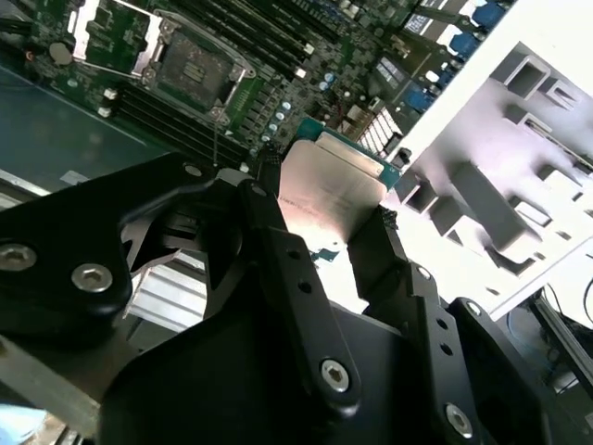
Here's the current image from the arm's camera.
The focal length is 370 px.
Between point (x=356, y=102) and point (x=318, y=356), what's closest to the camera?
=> Point (x=318, y=356).
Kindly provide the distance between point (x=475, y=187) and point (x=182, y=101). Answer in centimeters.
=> 31.6 cm.
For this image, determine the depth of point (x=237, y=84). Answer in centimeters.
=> 35.6 cm.
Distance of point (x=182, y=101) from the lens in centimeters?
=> 36.6 cm.
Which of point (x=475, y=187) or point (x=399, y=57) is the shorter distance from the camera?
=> Point (x=399, y=57).
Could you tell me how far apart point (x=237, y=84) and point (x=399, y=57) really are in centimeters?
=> 15.4 cm.
